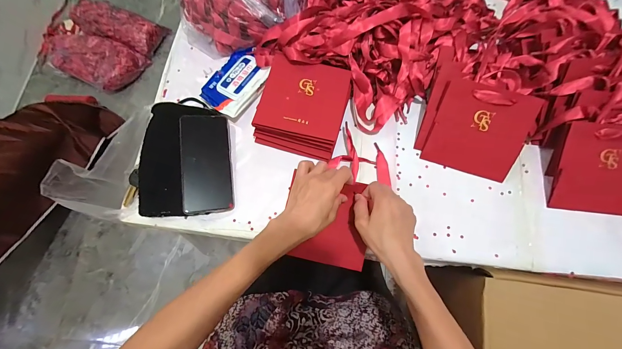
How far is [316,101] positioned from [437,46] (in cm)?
25.1

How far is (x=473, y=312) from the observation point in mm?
412

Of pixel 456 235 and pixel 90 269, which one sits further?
pixel 90 269

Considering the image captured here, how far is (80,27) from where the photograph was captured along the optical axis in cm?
139.6

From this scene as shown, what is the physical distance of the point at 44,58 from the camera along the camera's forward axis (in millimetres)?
1406

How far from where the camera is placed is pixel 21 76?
55.10 inches

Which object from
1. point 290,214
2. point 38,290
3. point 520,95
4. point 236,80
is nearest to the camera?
point 290,214

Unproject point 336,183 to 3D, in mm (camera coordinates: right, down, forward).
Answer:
(35, 12, 364)

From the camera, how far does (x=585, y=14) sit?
0.420 meters

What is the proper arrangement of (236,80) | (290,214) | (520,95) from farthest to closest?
(236,80) > (520,95) > (290,214)

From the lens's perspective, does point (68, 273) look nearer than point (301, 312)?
No

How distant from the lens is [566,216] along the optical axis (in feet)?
1.394

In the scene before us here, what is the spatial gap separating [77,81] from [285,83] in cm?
162.6

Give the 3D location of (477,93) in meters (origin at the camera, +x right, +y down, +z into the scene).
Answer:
(0.267, -0.129, 0.422)

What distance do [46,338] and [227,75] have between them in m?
1.484

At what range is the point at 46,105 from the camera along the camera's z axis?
120.6 centimetres

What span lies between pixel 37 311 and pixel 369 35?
5.792ft

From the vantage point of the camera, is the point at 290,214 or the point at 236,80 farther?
the point at 236,80

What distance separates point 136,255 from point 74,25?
1.284 meters

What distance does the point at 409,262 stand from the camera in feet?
1.092

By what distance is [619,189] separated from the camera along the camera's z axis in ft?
1.368

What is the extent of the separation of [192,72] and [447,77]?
46.8cm

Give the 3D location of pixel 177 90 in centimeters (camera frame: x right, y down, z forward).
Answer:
(-26.1, -16.5, 51.6)
